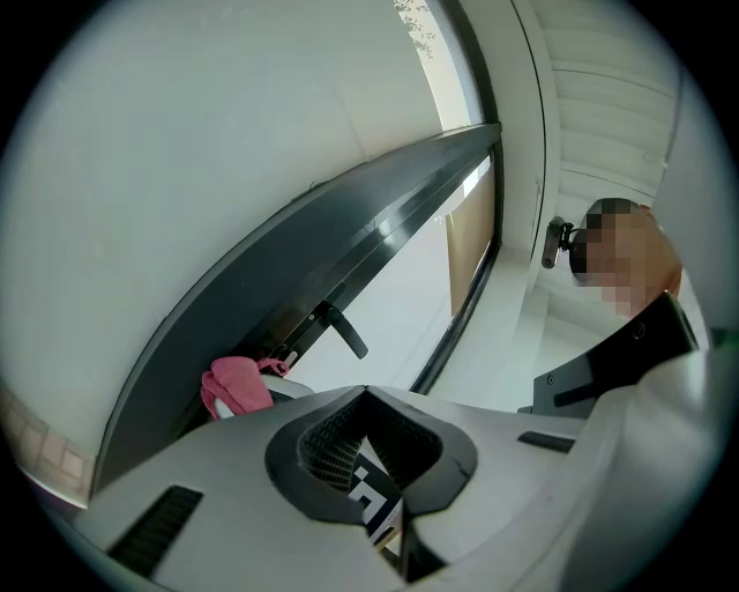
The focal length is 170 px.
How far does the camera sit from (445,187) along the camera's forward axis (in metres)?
0.383

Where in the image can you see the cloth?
(234, 383)

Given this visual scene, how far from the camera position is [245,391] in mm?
145

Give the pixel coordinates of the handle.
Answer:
(343, 331)
